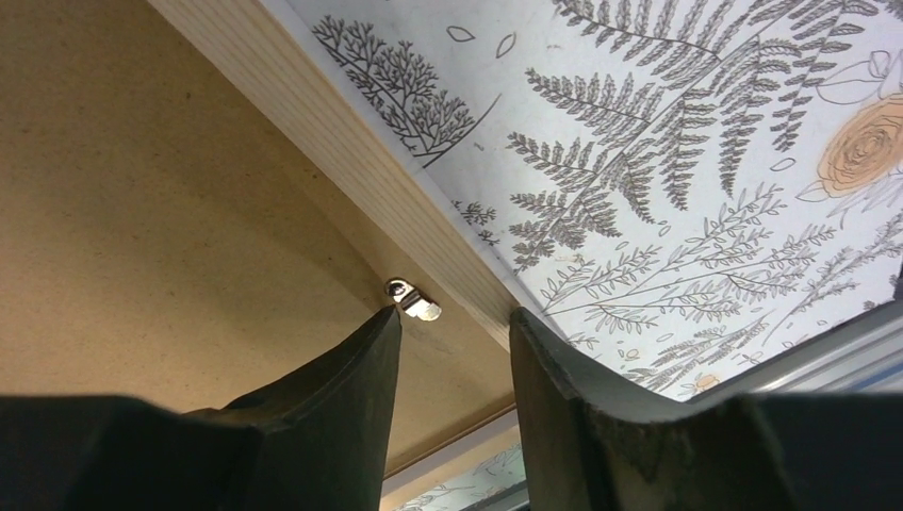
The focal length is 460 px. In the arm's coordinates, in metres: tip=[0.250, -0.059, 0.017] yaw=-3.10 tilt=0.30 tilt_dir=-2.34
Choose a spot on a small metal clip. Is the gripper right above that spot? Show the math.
Small metal clip: at (415, 303)
Going straight down, the gripper lands at: (448, 300)
Offset right in the image ≈ -0.011 m
Offset up in the image ≈ 0.003 m
Image right, in the arm's axes = (cos(yaw), sin(yaw)) = (cos(-3.10), sin(-3.10)) = (-0.999, -0.042)
Image up, in the arm's axes = (-sin(yaw), cos(yaw)) = (0.042, -0.999)
Move = offset right × image right + offset up × image up = -0.011 × (-0.999, -0.042) + 0.003 × (0.042, -0.999) = (0.011, -0.003) m
Target = tip + move = (0.250, -0.059) + (0.011, -0.003) = (0.261, -0.062) m
Length of the move = √(0.011² + (-0.003)²) = 0.011 m
Lined up (within 0.02 m)? 0.011 < 0.02, so yes
